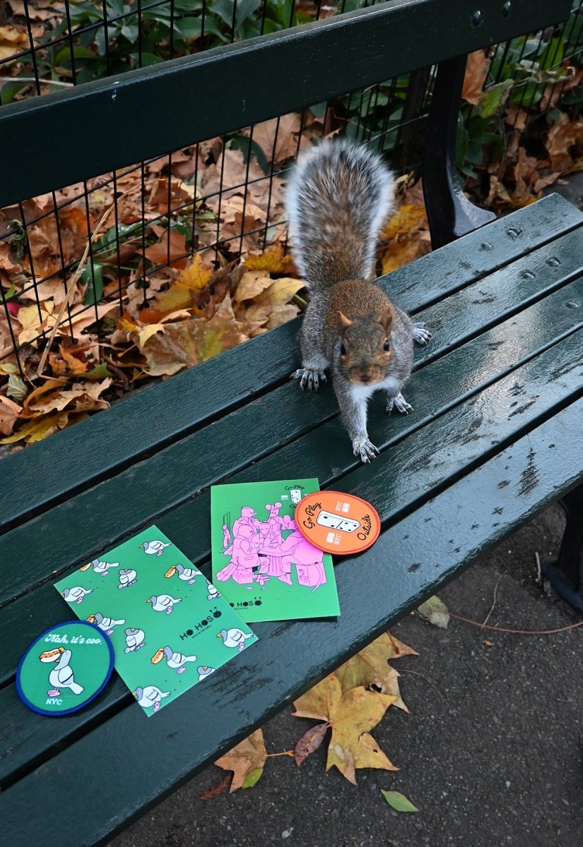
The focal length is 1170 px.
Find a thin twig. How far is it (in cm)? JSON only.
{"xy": [75, 277], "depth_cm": 149.8}
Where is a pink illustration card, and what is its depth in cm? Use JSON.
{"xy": [268, 554], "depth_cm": 106.7}
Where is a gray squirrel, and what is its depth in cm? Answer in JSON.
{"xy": [344, 285], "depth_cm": 130.2}
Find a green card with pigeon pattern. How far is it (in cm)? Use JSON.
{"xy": [157, 617], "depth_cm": 101.4}
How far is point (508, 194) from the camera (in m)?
1.975
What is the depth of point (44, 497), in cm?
109.5
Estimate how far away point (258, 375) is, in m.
1.241
